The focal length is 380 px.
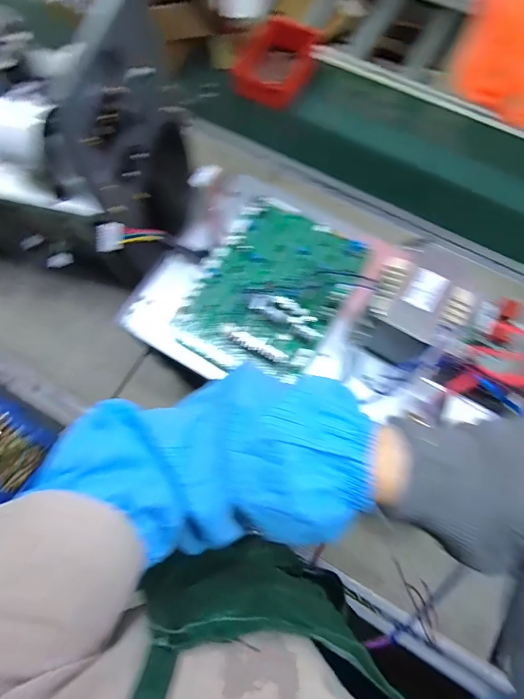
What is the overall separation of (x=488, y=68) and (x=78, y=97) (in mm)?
418

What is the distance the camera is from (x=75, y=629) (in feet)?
0.586

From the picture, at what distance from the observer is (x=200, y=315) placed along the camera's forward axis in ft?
1.422

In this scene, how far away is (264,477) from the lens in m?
0.217

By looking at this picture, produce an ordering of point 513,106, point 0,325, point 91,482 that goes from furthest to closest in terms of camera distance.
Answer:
1. point 0,325
2. point 513,106
3. point 91,482

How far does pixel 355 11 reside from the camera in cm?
109.0

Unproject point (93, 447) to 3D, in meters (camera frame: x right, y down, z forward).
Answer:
(-0.100, 0.058, 0.229)

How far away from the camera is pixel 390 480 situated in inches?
8.43

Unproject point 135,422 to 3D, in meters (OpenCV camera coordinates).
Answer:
(-0.079, 0.046, 0.240)

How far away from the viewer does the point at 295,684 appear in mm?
197

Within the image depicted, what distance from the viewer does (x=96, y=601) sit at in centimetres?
19.3

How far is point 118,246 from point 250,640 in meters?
0.406

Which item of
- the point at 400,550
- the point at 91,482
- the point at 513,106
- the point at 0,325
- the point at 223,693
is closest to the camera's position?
the point at 223,693

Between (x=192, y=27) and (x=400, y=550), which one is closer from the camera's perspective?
(x=400, y=550)

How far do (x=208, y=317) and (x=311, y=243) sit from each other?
15.1 centimetres

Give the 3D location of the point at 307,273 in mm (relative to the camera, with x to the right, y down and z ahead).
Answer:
(53, -88, 442)

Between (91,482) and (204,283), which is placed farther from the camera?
(204,283)

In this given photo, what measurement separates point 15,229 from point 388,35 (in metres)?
1.006

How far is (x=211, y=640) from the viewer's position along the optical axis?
0.196m

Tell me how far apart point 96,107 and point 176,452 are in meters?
0.409

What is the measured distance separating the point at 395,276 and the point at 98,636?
36.2 centimetres

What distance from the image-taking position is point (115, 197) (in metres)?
0.503

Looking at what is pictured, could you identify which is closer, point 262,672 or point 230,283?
point 262,672
